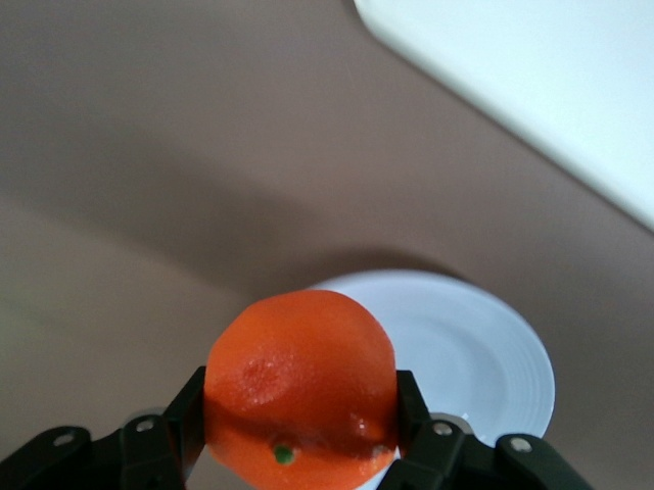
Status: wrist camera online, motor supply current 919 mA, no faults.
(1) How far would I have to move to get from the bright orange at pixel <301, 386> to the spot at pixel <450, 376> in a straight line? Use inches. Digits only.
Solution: 7.7
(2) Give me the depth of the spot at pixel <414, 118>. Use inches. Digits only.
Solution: 8.8
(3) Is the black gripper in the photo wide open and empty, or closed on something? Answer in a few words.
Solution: Closed on an orange fruit
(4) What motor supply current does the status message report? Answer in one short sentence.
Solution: The motor supply current is 919 mA.
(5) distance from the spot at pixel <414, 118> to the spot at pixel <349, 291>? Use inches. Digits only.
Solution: 4.4
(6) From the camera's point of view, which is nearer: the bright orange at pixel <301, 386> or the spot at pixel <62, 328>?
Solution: bright orange at pixel <301, 386>
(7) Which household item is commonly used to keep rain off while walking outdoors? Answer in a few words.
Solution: An umbrella
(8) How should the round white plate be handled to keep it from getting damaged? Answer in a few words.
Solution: Gently, without dropping it
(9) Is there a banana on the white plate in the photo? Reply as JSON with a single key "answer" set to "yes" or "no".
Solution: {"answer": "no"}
